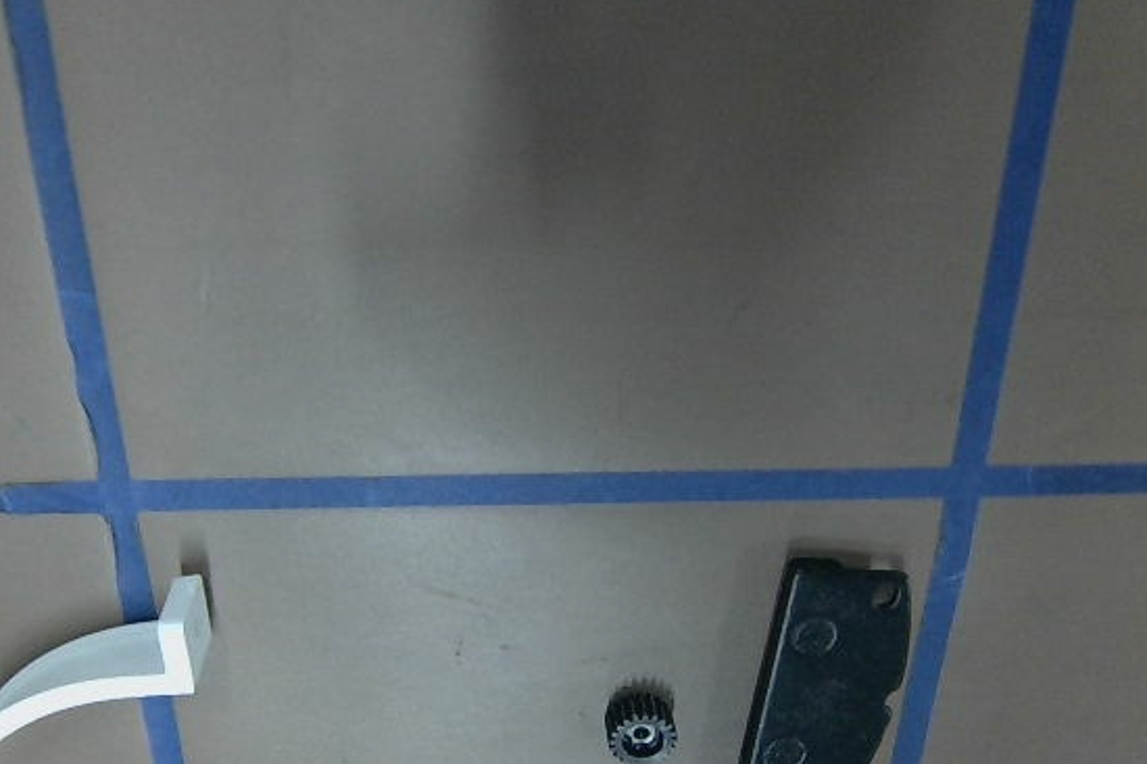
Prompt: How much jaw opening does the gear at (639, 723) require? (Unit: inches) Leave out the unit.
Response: 0.8

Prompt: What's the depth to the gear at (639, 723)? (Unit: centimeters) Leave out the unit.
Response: 30.1

